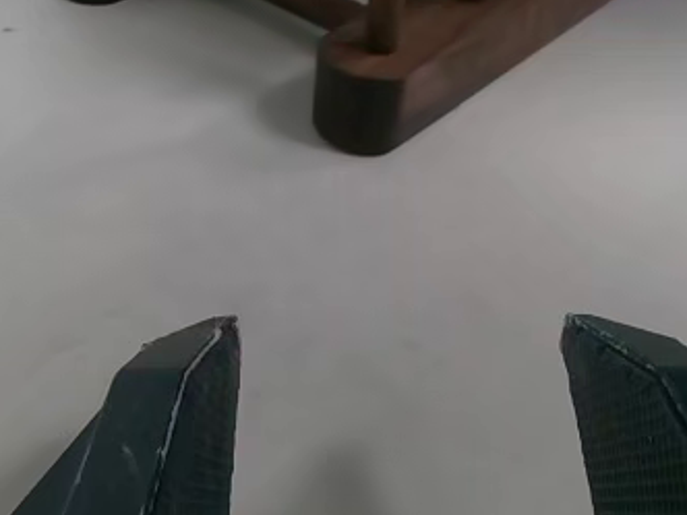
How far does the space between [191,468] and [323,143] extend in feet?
0.39

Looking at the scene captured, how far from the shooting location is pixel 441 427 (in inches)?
5.08

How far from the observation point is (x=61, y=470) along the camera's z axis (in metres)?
0.07

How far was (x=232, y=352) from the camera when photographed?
10.7 centimetres

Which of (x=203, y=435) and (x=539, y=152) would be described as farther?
(x=539, y=152)

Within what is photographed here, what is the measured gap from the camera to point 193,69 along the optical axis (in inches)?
7.95

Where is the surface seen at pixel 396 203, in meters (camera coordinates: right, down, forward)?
(0.011, -0.011, 0.172)

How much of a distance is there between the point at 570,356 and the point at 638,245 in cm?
7.1

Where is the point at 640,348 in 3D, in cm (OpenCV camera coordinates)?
(3.1, 1.0, 8.5)

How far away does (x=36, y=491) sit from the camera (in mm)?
68

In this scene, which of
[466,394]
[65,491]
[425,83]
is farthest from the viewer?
[425,83]

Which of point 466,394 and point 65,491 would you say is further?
point 466,394

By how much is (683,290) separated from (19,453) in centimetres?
12.2

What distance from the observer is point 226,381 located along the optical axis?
0.10 meters

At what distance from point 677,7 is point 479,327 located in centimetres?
16.2

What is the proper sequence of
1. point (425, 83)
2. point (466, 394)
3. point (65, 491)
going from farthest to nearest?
point (425, 83)
point (466, 394)
point (65, 491)

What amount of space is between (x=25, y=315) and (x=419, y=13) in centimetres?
11.5

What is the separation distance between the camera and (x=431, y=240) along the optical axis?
0.538 ft

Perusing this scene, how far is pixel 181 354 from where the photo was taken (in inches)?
3.39

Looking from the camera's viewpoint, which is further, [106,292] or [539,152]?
[539,152]

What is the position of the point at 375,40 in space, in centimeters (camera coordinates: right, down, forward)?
(0.7, -4.7, 17.9)

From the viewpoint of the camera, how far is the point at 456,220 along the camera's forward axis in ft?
0.56

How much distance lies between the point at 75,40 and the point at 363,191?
89 mm
